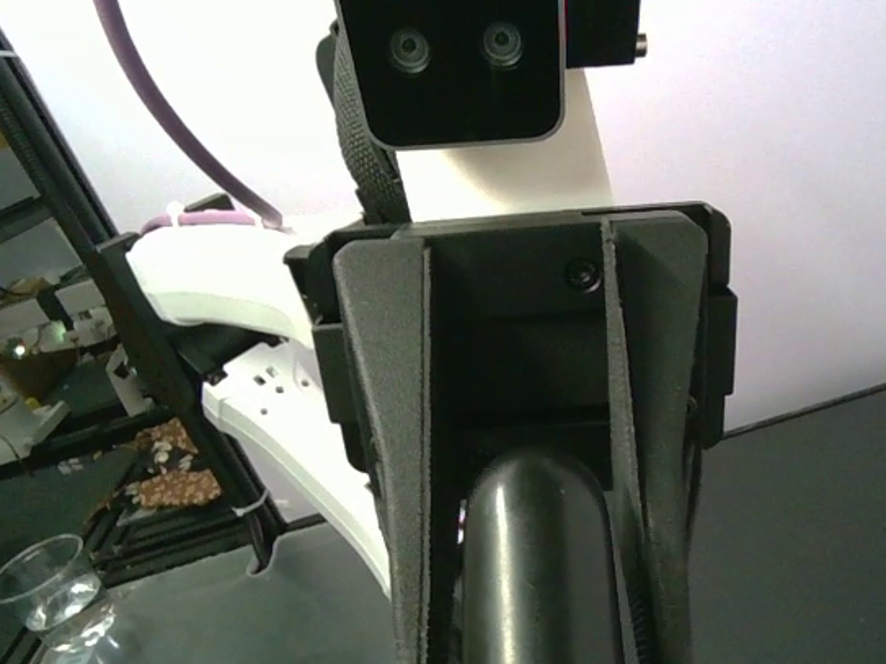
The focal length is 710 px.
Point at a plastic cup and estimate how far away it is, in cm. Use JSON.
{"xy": [49, 584], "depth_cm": 68.9}
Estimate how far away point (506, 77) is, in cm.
14.4
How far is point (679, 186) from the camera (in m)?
0.669
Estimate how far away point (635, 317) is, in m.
0.133
